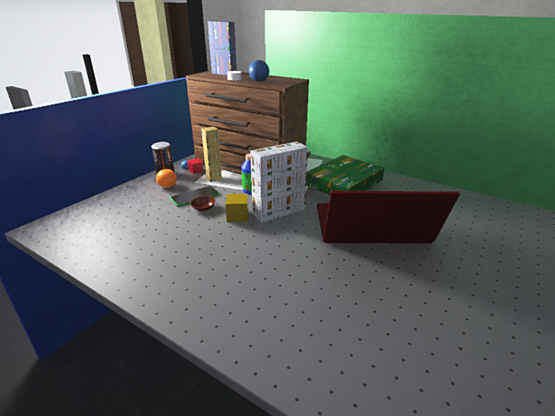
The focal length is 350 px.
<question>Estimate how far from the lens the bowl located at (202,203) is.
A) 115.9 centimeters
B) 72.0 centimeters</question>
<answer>A) 115.9 centimeters</answer>
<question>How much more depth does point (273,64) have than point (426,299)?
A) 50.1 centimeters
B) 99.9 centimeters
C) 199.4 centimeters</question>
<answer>B) 99.9 centimeters</answer>
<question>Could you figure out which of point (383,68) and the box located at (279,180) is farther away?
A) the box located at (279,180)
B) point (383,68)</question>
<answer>B) point (383,68)</answer>
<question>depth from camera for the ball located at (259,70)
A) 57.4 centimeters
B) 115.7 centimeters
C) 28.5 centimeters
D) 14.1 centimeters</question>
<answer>B) 115.7 centimeters</answer>
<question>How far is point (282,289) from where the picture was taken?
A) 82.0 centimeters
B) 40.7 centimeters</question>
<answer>A) 82.0 centimeters</answer>
